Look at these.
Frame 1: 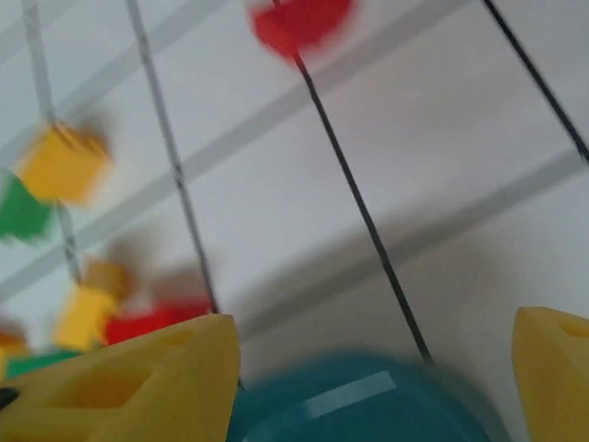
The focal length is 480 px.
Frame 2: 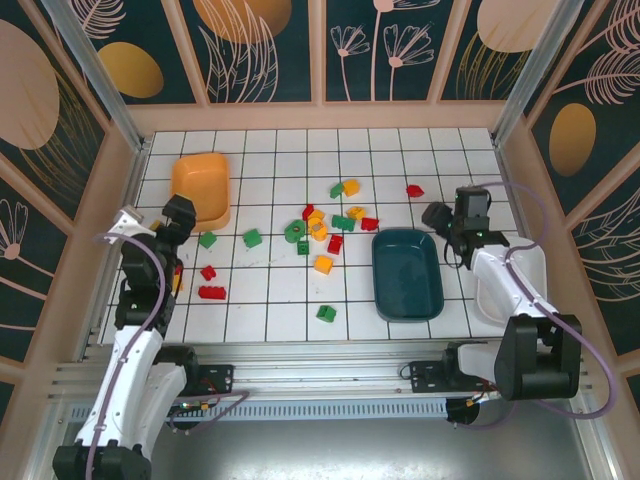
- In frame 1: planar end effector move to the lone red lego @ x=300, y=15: 0.035 m left / 0.029 m up
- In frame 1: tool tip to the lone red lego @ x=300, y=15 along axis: 0.185 m
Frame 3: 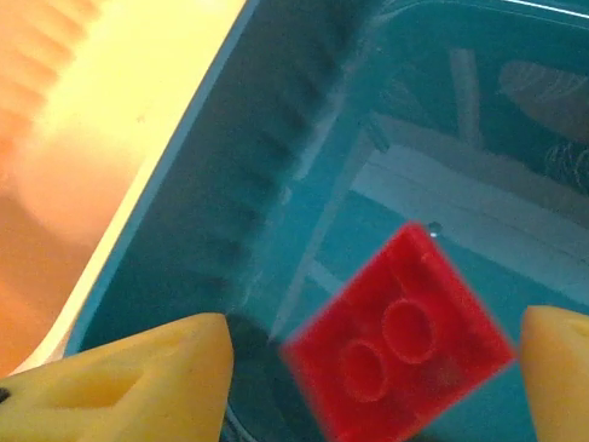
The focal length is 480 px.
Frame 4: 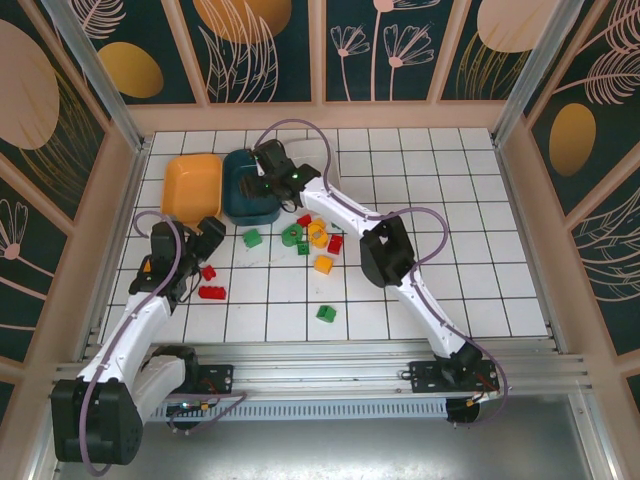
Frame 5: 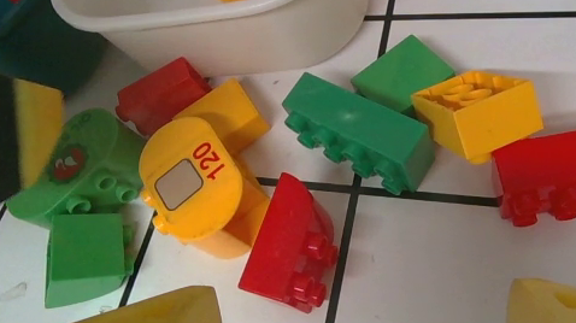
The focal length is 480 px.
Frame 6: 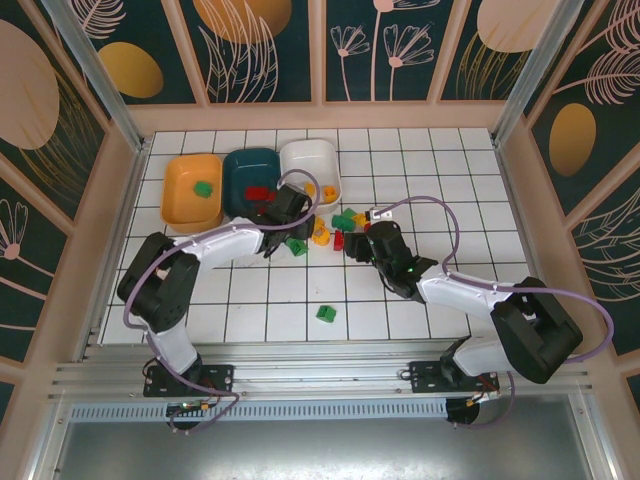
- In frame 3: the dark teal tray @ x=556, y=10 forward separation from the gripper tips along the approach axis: 0.140 m
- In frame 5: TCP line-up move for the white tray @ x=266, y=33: 0.040 m left / 0.017 m up
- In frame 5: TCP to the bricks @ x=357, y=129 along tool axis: 0.107 m
